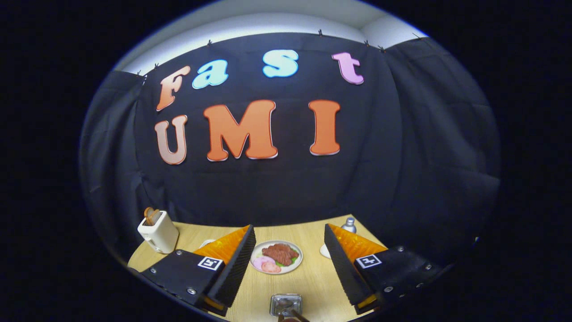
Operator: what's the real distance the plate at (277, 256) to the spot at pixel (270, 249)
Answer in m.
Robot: approx. 0.055 metres
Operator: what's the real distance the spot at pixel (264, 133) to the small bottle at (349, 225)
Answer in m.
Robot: approx. 0.552 metres
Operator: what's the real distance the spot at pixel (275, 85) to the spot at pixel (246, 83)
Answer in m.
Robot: approx. 0.140 metres
